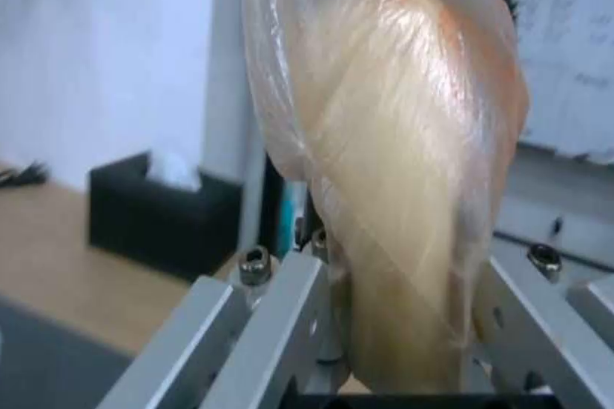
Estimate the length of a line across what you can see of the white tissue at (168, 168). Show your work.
True size: about 8.6 cm
Edges: (149, 162), (199, 179)
Apparent size = sqrt((199 - 149)^2 + (179 - 162)^2) = 53 px
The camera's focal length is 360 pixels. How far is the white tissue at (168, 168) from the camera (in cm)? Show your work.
Distance from the camera = focal length * true size / apparent size = 360 * 8.6 / 53 = 58.4 cm
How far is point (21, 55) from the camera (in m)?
0.710
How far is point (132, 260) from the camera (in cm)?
54.4
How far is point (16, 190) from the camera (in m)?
0.631
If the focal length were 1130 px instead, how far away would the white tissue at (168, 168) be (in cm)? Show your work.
Distance from the camera = focal length * true size / apparent size = 1130 * 8.6 / 53 = 183.4 cm
